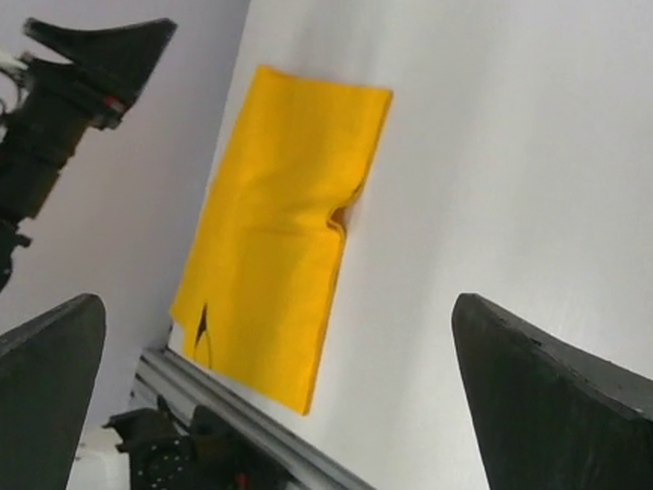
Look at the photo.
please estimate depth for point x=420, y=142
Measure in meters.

Roughly 0.566 m.

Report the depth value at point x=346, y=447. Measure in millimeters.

Looks like 573 mm.

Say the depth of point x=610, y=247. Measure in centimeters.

Roughly 41.9 cm.

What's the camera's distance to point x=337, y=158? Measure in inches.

It's 25.7 in away.

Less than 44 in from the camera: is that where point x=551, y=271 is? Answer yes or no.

Yes

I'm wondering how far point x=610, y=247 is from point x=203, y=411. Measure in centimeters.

Straight line: 53.1 cm.

